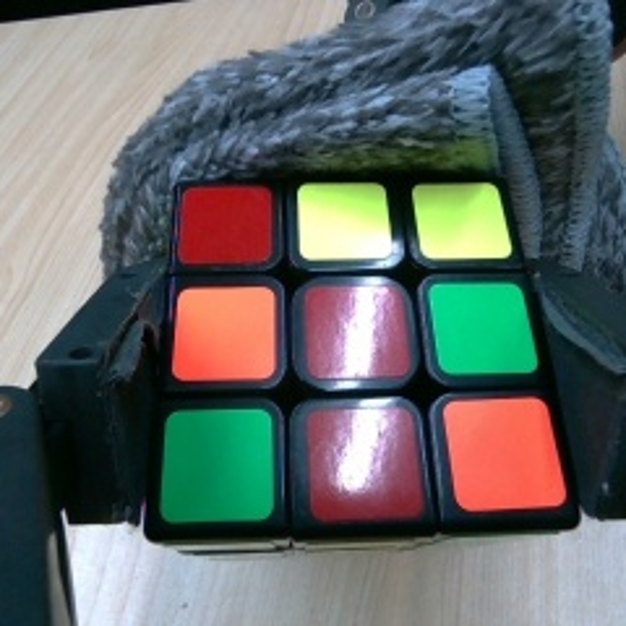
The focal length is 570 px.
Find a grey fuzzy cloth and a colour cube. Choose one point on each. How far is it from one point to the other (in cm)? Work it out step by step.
Grey fuzzy cloth: pixel (457, 84), depth ≈ 10.6 cm
Colour cube: pixel (356, 429), depth ≈ 8.3 cm
Offset across the image ≈ 6.4 cm
Depth offset = 10.6 − 8.3 = 2.3 cm
Distance = √(offset across the image² + depth offset²) = √(6.4² + 2.3²) = 6.8 cm
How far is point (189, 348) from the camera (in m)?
0.089
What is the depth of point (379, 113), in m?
0.110
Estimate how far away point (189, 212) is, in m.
0.100
